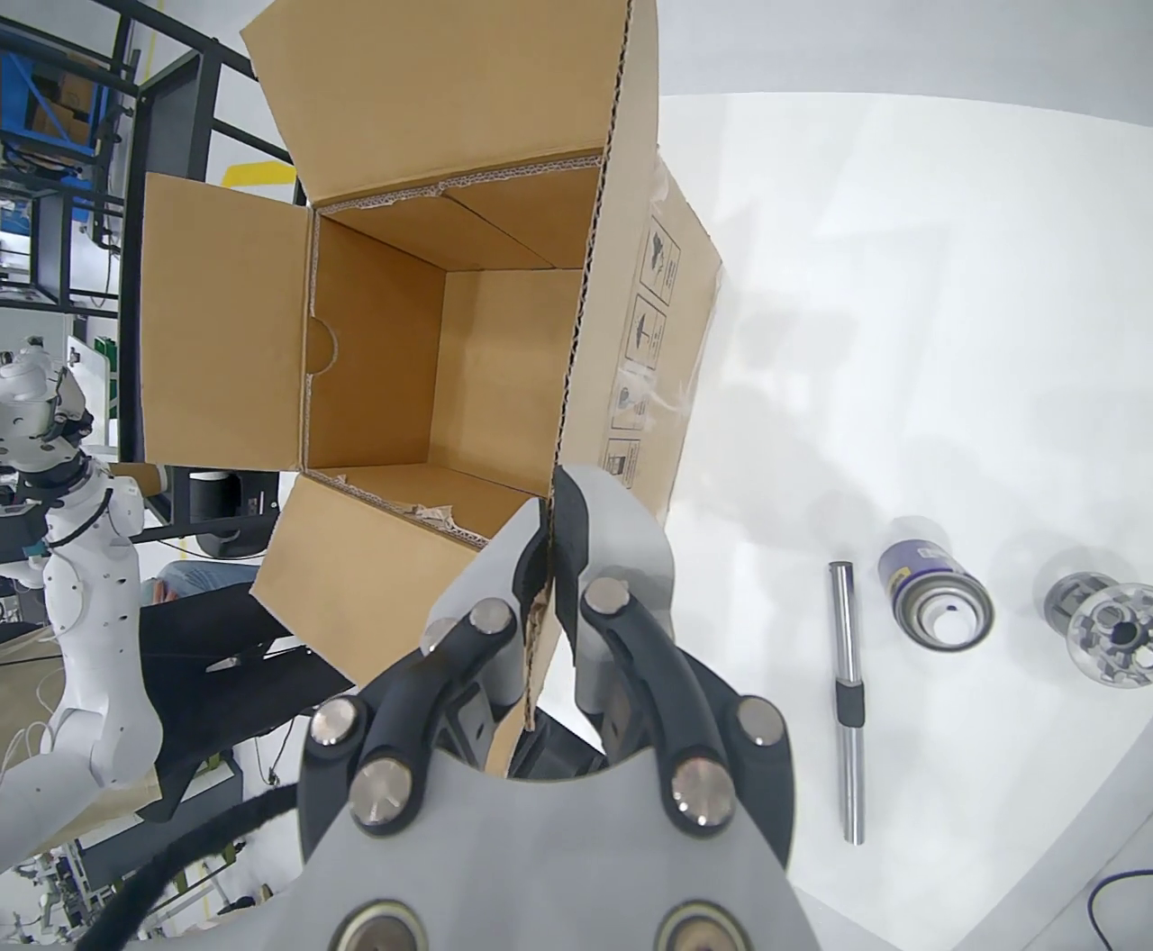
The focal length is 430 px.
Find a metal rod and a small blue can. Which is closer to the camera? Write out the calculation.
Metal rod: pixel (845, 693), depth ~ 30.3 cm
Small blue can: pixel (934, 594), depth ~ 20.2 cm
Comparison: 20.2 < 30.3
Closer to the camera: small blue can
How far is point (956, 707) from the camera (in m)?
0.279
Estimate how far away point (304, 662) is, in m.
0.955
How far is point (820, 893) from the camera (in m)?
0.329
